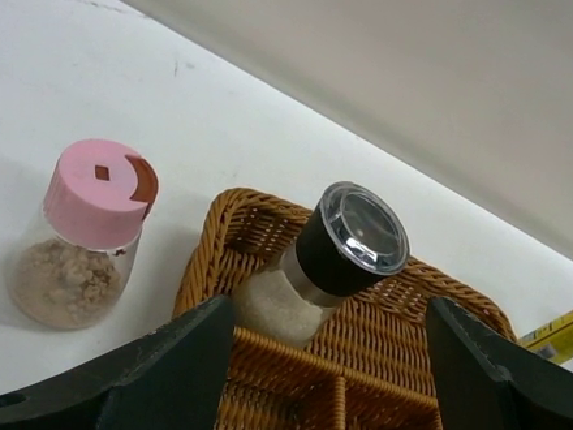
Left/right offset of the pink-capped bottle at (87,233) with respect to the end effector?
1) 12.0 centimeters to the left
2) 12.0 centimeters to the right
1
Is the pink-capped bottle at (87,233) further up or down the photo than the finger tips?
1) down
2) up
2
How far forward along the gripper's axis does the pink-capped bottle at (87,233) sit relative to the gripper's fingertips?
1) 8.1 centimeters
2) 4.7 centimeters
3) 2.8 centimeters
1
